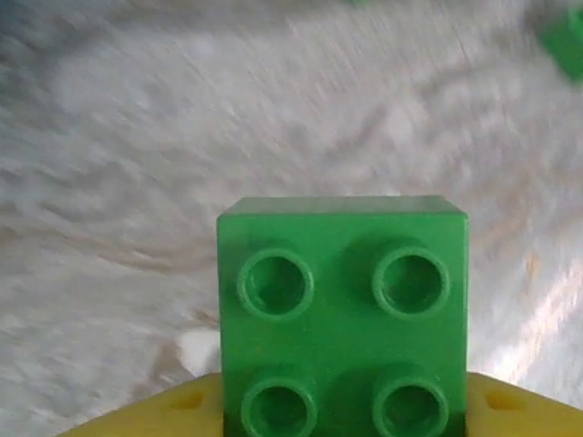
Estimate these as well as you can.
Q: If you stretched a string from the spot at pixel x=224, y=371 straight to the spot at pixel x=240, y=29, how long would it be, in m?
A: about 0.207 m
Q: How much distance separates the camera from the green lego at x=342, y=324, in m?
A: about 0.077 m
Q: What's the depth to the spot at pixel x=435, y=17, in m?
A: about 0.267 m
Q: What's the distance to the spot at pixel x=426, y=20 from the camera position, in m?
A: about 0.266 m
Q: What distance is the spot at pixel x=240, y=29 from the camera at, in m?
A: about 0.258 m
